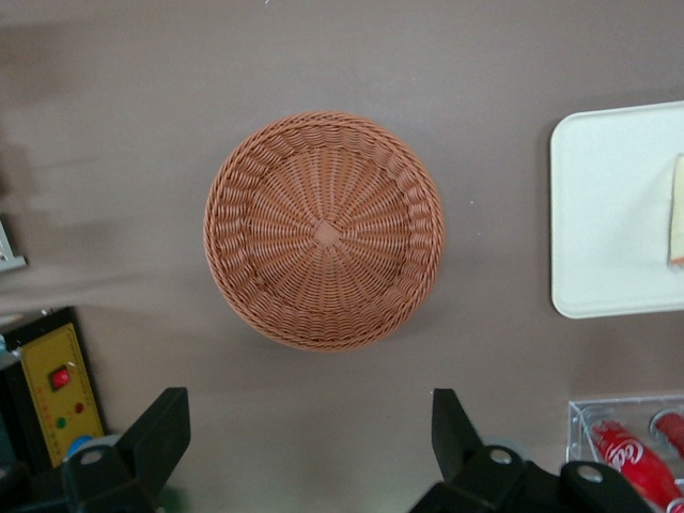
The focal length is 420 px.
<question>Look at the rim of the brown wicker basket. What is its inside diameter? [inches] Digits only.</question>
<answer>10.8</answer>
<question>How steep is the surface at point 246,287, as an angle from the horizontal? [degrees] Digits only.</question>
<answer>62</answer>
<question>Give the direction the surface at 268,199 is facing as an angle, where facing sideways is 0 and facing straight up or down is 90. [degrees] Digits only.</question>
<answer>85</answer>
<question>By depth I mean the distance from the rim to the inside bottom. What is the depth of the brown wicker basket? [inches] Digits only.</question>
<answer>2.0</answer>
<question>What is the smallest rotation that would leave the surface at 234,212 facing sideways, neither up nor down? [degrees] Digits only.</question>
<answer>32</answer>
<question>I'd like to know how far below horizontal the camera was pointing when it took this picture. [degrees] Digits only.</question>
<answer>79</answer>
